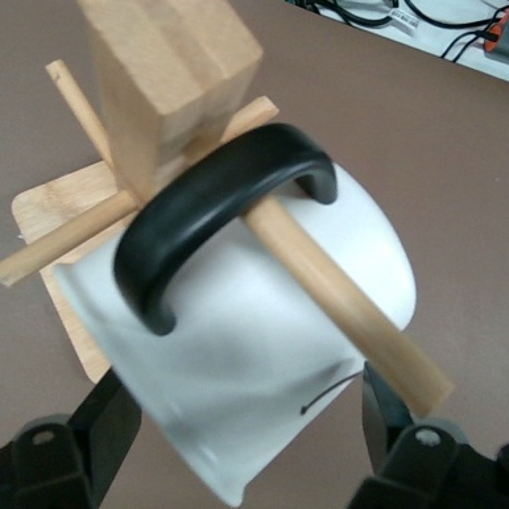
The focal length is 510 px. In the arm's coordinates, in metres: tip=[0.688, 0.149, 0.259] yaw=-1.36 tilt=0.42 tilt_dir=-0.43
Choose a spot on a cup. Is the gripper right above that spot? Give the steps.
Cup: pixel (251, 346)
Spot straight below the gripper: (250, 399)
Error right in the picture ~ -0.007 m
Error up in the picture ~ 0.017 m
Picture right, in the arm's axes = (cos(yaw), sin(yaw)) = (cos(-1.36), sin(-1.36)) = (0.209, -0.978)
Picture up, in the arm's axes = (-sin(yaw), cos(yaw)) = (0.978, 0.209)
Move = error right * picture right + error up * picture up = -0.007 * (0.209, -0.978) + 0.017 * (0.978, 0.209) = (0.015, 0.010) m
Goal = tip + move = (0.688, 0.149) + (0.015, 0.010) = (0.703, 0.159) m
Length of the move = sqrt(0.015**2 + 0.010**2) = 0.018 m
Lined up (within 0.02 m)? 0.018 < 0.02, so yes
